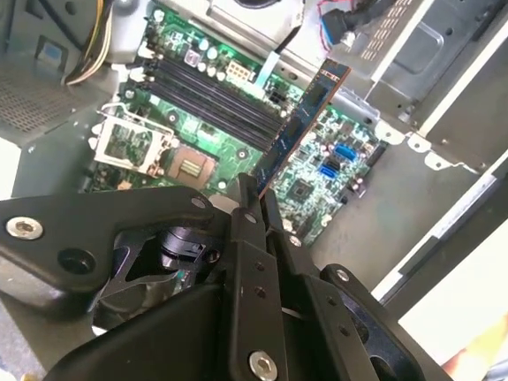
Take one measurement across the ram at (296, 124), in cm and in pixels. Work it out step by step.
Physical size: about 5.8 cm
Edge pixels: (258, 181), (339, 63)
Apparent size = sqrt((339 - 258)^2 + (181 - 63)^2) = 143 px
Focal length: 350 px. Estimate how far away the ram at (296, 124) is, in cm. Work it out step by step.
Distance = focal length * physical size / apparent size = 350 * 5.8 / 143 = 14.2 cm
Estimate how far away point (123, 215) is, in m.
0.089
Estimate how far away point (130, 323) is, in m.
0.067
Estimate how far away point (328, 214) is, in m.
0.373
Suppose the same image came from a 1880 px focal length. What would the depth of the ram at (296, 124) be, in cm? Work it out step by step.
Distance = focal length * physical size / apparent size = 1880 * 5.8 / 143 = 76.3 cm
